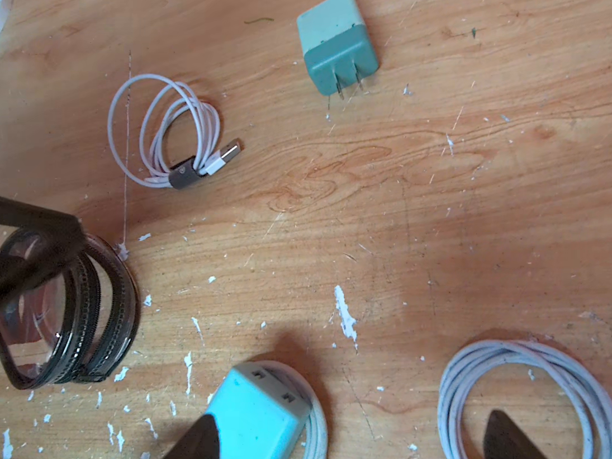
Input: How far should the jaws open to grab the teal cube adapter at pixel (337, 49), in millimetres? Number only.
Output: 40
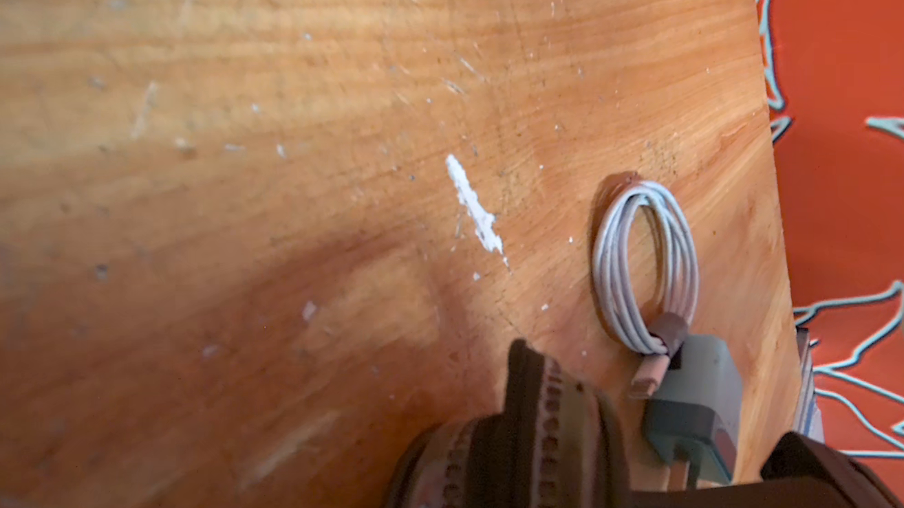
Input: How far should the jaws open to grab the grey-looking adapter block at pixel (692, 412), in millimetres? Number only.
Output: 37
